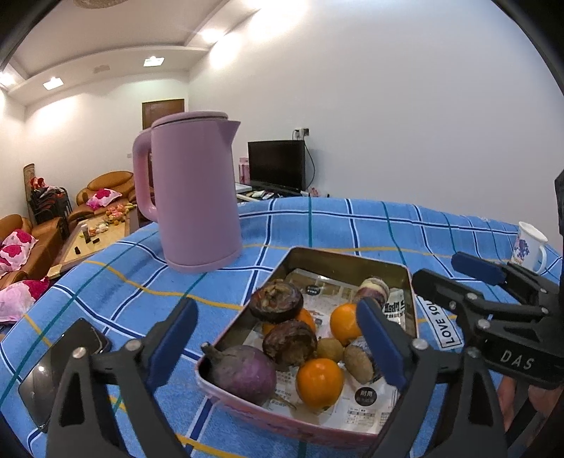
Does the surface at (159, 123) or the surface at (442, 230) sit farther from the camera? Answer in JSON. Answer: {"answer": "surface at (442, 230)"}
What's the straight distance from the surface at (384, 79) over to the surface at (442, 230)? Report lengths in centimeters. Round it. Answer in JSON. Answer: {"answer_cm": 136}
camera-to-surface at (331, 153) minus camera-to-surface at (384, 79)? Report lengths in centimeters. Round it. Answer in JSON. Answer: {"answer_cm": 56}
